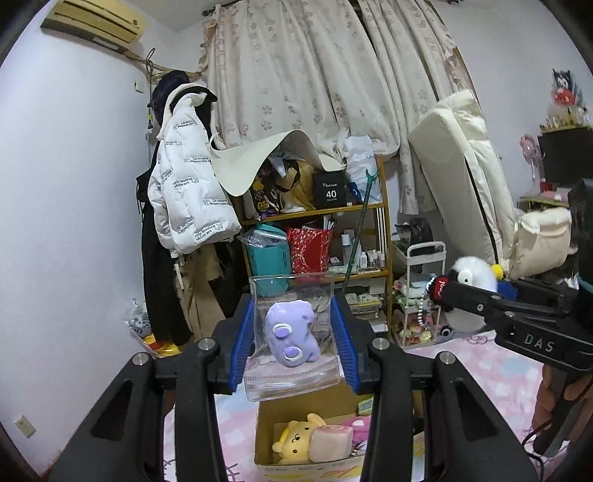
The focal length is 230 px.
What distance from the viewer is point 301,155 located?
103.9cm

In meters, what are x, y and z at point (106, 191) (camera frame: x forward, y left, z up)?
(0.831, 0.923, 0.245)

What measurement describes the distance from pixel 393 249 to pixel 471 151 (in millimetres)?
623

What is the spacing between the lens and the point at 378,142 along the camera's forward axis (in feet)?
3.615

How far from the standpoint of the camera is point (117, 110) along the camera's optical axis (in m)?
0.843

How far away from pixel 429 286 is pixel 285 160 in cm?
97.1

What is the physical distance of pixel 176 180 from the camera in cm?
72.3

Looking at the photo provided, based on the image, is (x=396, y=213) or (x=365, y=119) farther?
(x=396, y=213)

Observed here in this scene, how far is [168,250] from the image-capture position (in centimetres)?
89.4

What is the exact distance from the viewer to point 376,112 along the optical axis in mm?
1045

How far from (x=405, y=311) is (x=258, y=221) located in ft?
2.577

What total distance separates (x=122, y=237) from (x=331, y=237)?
105.5cm

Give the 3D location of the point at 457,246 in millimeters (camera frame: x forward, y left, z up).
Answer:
(926, -817, -25)

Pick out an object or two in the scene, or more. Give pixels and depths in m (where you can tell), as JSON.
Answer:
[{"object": "bagged purple toy", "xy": [293, 339], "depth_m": 0.112}, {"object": "cardboard box", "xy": [267, 423], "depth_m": 0.272}, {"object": "yellow bear", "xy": [293, 441]}, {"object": "shelf", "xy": [315, 211], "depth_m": 1.008}]

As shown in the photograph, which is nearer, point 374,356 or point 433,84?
point 374,356

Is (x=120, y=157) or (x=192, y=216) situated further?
(x=120, y=157)

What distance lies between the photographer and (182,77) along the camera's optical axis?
37.50 inches

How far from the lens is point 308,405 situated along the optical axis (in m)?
0.309
